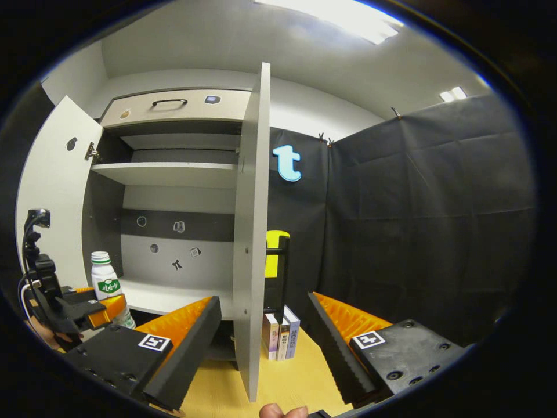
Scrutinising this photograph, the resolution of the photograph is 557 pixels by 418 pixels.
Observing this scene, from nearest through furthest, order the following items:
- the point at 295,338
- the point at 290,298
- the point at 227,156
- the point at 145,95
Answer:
1. the point at 145,95
2. the point at 295,338
3. the point at 227,156
4. the point at 290,298

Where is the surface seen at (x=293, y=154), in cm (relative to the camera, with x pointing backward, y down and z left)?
(-123.5, -42.9, -10.8)

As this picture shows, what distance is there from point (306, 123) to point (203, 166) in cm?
153.1

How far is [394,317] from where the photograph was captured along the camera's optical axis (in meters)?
0.639

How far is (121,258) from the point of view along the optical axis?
52.6 centimetres

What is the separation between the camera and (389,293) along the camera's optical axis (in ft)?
2.382

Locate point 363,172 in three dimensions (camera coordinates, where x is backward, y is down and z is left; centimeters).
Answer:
(-104.7, -25.3, -52.8)

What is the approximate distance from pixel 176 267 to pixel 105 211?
37.4 centimetres

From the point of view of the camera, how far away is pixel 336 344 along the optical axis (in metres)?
0.068

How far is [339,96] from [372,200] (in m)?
2.295

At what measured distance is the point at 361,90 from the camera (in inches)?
79.06

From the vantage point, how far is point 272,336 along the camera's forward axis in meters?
0.516

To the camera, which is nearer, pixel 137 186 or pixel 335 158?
pixel 137 186

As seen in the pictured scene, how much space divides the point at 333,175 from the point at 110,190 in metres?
1.306

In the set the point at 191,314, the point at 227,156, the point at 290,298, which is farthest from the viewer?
the point at 290,298

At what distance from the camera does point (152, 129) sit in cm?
43.1

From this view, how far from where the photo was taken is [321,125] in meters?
1.721

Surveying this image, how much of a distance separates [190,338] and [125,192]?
0.774m

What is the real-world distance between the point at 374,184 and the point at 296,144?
0.644m

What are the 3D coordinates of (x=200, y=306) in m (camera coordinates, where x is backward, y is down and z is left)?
(-0.116, 0.086, 0.058)

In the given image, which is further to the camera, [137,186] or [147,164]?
[137,186]

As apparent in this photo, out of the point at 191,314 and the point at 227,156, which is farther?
the point at 227,156

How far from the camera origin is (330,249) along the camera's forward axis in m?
1.178
